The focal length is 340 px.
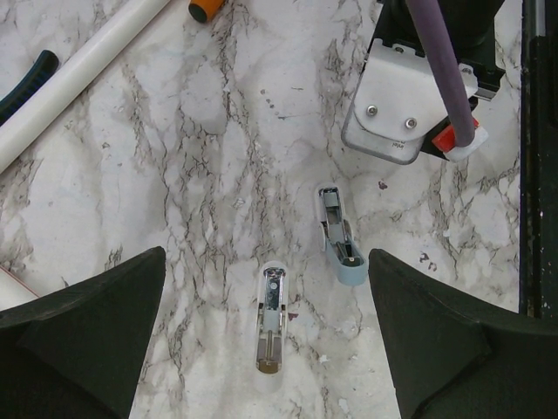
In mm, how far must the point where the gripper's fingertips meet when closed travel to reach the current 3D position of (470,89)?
127

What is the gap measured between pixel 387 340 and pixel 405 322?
0.022 meters

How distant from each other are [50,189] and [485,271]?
0.425m

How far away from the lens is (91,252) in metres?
0.315

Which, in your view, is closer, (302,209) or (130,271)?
(130,271)

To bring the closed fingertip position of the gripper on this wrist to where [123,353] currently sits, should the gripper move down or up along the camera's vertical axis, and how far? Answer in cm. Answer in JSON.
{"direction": "down", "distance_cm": 2.6}

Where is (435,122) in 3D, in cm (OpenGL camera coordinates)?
(7.5, 4.4, -16.5)

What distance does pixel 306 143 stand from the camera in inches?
13.58

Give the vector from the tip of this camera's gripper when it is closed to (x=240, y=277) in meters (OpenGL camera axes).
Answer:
(-0.032, -0.039, -0.166)

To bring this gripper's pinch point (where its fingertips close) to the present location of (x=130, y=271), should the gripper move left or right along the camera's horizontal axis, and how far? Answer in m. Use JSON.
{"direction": "left", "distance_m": 0.045}

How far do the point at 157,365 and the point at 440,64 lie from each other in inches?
12.05

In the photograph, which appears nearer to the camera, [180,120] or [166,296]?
[166,296]

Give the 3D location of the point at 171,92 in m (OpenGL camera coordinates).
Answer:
(-0.114, 0.126, -0.352)

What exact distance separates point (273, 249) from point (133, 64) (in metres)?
0.244

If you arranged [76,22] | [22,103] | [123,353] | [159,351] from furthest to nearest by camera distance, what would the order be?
[76,22], [22,103], [159,351], [123,353]

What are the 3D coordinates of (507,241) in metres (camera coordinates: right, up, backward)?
(0.221, -0.027, -0.330)

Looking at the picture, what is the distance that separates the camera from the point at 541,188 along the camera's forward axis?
34.4 cm

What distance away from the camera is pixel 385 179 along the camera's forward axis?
340mm

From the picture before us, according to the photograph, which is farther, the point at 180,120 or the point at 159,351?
the point at 180,120

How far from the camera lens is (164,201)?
0.328m

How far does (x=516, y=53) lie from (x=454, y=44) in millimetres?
247

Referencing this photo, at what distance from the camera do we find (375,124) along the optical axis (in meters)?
0.172

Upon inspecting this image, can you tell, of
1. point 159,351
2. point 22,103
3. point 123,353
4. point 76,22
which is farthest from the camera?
point 76,22

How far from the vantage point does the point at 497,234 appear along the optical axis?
0.332 m

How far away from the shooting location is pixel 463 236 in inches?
13.00

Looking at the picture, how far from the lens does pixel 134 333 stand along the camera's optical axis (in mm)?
117

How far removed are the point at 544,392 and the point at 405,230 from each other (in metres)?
0.285
